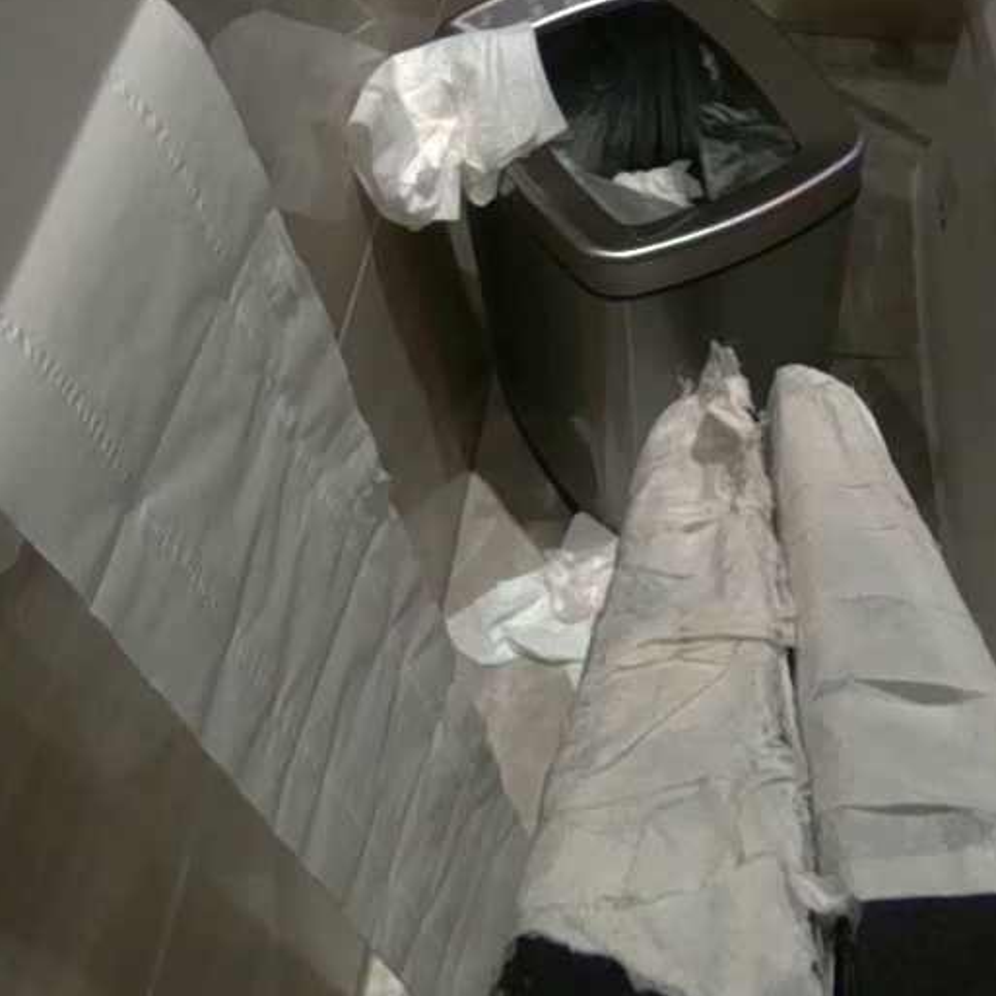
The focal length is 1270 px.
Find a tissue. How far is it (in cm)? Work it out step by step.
Pixel: (459, 111)
Edges: (351, 162), (549, 93)
Size in pixels = √((549 - 351)² + (162 - 93)²) = 210 px
Real size ≈ 10.7 cm
Depth = focal length · real size / size in pixels = 1270 · 10.7 / 210 = 64.7 cm
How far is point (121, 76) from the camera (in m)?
0.228
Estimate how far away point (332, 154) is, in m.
0.612
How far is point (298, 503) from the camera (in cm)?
31.9
